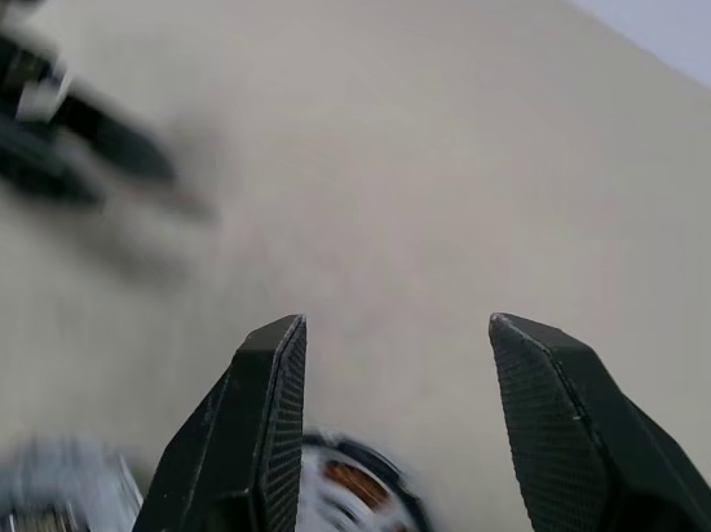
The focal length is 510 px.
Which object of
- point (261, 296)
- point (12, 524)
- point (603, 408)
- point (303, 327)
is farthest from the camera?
point (261, 296)

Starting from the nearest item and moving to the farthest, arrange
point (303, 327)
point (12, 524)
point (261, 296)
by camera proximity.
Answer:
point (303, 327), point (12, 524), point (261, 296)

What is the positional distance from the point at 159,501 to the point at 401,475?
15.3 cm

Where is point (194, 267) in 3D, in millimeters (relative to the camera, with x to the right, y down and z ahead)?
(-83, 1, 262)

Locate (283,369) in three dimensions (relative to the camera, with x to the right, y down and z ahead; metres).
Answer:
(-0.011, 0.016, 0.076)

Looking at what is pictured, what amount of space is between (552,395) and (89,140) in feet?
0.843

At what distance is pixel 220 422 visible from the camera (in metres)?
0.067

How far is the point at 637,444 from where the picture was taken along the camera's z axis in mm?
63

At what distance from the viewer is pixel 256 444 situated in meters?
0.063

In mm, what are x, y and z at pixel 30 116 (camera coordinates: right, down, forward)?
(-147, -67, 224)

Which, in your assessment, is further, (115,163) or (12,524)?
(115,163)

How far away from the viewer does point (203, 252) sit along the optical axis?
0.270 m

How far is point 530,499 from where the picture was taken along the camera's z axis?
82 mm

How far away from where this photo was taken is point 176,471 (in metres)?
0.062

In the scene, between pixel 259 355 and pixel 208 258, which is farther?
pixel 208 258

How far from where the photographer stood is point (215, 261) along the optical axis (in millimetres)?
267

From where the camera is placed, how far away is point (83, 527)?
0.531 feet

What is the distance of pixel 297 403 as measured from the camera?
8.3 cm

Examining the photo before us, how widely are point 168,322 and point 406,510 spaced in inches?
5.27

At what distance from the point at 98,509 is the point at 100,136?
0.176m

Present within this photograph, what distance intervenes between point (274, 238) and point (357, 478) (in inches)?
5.62
